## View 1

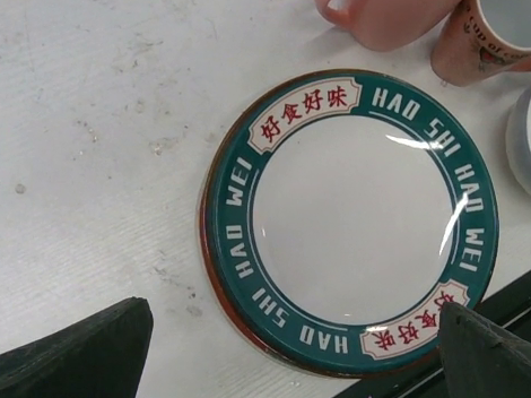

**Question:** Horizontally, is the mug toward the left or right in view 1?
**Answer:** right

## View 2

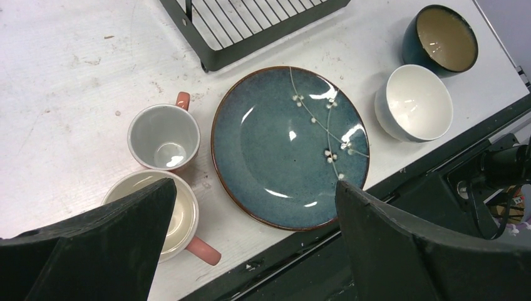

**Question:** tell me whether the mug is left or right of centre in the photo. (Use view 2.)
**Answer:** left

